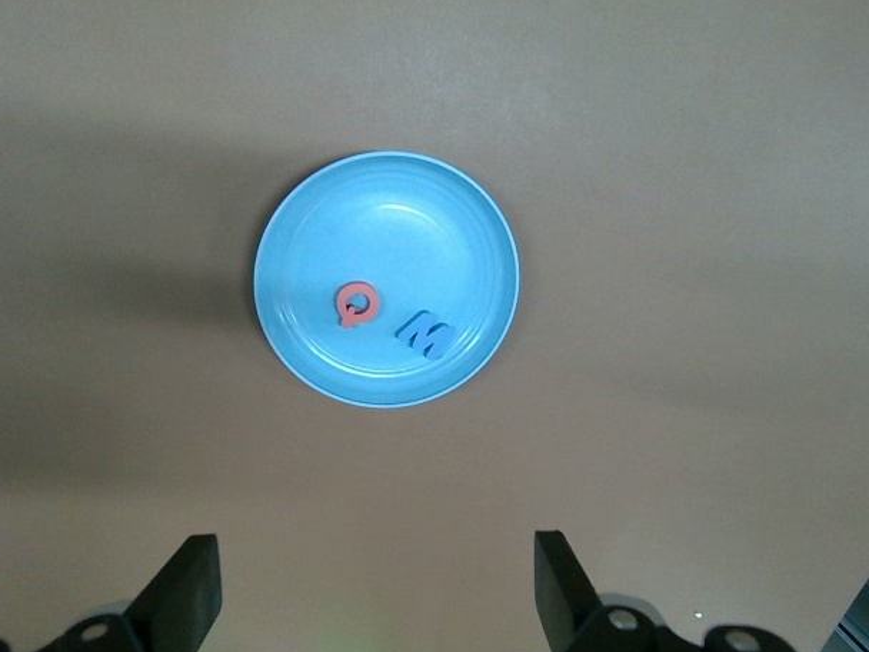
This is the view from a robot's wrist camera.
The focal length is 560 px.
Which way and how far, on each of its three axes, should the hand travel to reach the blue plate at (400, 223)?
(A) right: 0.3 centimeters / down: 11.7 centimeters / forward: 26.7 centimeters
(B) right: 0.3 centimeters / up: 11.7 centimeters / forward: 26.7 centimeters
B
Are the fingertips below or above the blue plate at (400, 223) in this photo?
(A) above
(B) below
B
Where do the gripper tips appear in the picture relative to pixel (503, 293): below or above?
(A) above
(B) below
B
